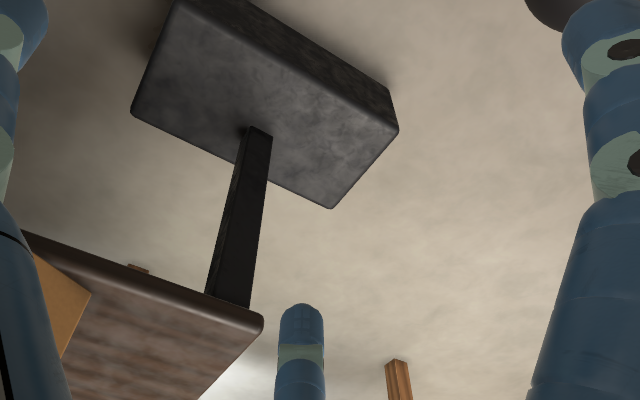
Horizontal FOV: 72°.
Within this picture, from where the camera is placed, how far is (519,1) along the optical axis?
1039mm

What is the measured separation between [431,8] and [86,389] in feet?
3.447

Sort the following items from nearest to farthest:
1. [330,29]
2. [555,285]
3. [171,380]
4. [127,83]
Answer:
[171,380], [330,29], [127,83], [555,285]

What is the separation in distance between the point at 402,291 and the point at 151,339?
1.257 meters

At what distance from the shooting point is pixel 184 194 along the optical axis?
1.414m

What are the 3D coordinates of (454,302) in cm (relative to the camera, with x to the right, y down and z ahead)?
(54.3, 41.4, 178.7)

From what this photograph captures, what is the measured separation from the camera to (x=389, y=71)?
114.9 cm

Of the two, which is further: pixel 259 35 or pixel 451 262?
pixel 451 262

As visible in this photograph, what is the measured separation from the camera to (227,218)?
2.562 ft

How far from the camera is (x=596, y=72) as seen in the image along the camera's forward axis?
8.9cm

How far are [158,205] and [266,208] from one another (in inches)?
13.84

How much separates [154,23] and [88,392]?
0.817m

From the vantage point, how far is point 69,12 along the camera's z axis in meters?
1.050

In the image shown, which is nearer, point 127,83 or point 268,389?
point 127,83

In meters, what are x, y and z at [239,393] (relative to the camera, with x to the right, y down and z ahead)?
(-0.414, 0.995, 2.275)

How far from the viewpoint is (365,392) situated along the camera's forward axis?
2274 mm

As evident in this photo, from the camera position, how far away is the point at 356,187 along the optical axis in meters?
1.399

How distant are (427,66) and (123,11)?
756mm

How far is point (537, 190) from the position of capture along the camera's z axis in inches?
55.53

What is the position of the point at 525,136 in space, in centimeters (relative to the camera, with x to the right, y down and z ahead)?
(59.4, -18.4, 127.9)

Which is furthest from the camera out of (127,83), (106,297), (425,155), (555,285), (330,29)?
(555,285)

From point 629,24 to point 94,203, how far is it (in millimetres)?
1564

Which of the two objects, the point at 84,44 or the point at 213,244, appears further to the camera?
the point at 213,244
